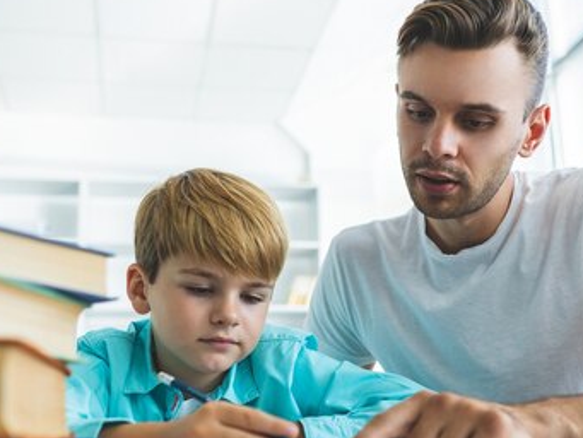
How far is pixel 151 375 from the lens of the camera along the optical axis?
3.18 ft

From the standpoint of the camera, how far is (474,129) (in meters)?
1.31

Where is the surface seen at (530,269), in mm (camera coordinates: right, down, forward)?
(397, 84, 1284)

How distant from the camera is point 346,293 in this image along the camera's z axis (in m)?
1.51

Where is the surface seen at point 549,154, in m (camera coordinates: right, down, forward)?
(1.10, -0.27, 3.31)

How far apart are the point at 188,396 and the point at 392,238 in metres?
0.62

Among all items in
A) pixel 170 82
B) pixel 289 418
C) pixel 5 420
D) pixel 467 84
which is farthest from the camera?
pixel 170 82

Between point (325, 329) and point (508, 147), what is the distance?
52cm

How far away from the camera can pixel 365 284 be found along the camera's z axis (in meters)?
1.46

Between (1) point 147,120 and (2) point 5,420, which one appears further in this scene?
(1) point 147,120

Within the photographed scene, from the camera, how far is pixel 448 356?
4.39 ft

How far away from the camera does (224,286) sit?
3.56 ft

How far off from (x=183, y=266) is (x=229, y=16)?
282cm

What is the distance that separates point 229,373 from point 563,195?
655 mm

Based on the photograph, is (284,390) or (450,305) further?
(450,305)

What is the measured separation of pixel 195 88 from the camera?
445cm

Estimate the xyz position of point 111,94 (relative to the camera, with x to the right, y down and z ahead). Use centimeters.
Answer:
(-102, -70, 452)

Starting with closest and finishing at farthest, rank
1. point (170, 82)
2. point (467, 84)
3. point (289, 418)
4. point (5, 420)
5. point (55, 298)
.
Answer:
point (5, 420) < point (55, 298) < point (289, 418) < point (467, 84) < point (170, 82)

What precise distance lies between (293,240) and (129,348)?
149 inches

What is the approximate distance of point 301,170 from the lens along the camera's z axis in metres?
5.00

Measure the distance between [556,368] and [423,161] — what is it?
1.33ft

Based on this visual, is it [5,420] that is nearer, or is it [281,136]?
[5,420]

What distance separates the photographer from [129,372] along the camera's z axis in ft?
3.13
